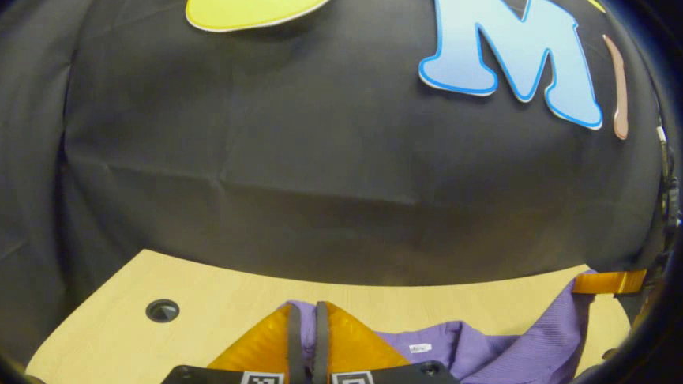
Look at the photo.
lens-to-point (470,75) distance = 27.6cm
measured distance point (306,58) to point (181,358) = 48.2cm
point (306,58) depth (from camera) = 29.3cm
